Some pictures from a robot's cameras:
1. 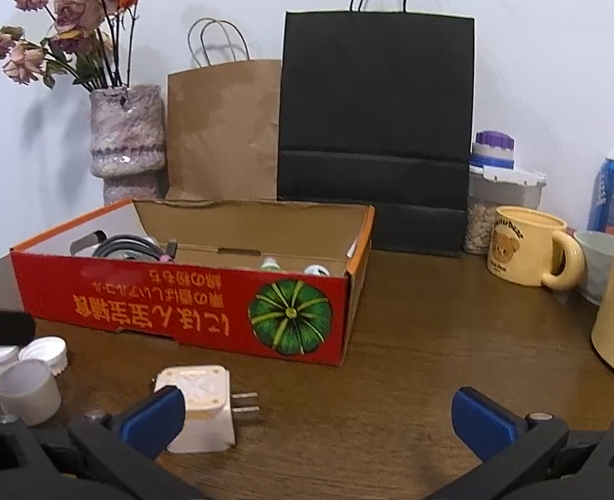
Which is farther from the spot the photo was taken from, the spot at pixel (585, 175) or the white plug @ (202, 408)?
The spot at pixel (585, 175).
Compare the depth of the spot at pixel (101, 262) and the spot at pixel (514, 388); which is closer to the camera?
The spot at pixel (514, 388).
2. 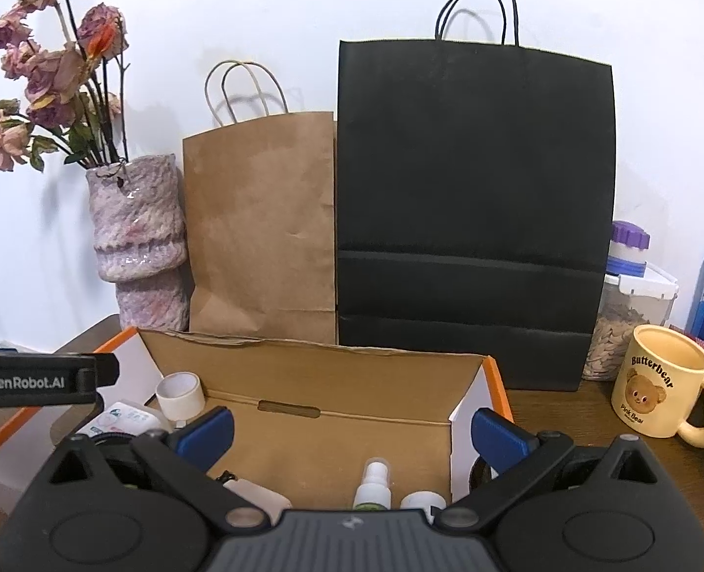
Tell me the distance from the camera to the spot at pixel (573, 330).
30.4 centimeters.
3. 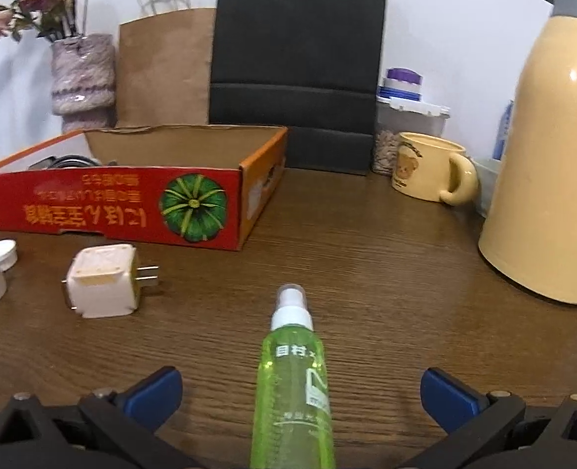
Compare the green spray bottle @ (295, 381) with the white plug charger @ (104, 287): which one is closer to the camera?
The green spray bottle.
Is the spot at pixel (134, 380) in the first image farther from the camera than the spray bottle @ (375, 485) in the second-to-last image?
Yes.
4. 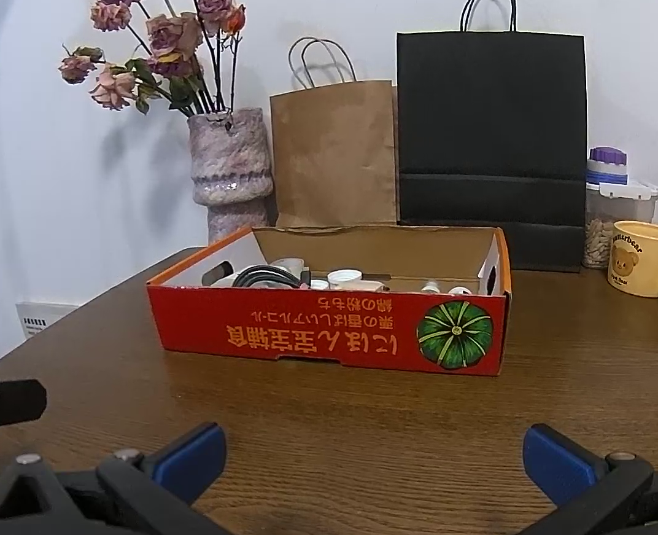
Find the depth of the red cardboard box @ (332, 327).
37.1 centimeters.
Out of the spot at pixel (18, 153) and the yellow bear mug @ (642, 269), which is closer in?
The yellow bear mug @ (642, 269).
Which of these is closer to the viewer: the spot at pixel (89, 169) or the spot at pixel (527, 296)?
The spot at pixel (527, 296).
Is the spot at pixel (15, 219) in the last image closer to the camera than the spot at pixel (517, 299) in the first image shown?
No.
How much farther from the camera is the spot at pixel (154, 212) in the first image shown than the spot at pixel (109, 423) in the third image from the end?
31.9 centimeters.
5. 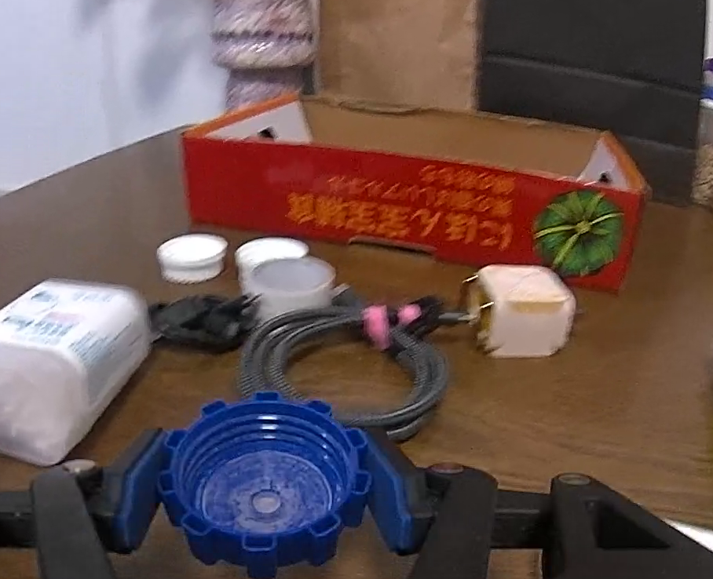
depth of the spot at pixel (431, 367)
25.8 centimeters.
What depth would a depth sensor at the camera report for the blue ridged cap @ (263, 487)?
13.1 centimeters.
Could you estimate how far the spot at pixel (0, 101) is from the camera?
96.6 centimeters.
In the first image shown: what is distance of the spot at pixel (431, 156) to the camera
50.6 centimeters.
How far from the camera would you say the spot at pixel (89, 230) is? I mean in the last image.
42.7 centimeters.
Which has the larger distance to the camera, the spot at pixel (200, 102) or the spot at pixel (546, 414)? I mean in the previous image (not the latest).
The spot at pixel (200, 102).
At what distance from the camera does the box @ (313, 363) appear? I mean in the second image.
29.2 centimeters.
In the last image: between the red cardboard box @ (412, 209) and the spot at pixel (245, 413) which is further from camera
The red cardboard box @ (412, 209).
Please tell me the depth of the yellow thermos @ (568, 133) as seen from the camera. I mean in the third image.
22.1 centimeters.
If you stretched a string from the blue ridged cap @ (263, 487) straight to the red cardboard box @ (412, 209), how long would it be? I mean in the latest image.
28.1 centimeters.
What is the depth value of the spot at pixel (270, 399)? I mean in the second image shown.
31.4 centimeters.
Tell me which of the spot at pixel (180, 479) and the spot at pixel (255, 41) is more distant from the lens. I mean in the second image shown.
The spot at pixel (255, 41).
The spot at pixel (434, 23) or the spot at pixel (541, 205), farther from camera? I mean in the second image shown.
The spot at pixel (434, 23).
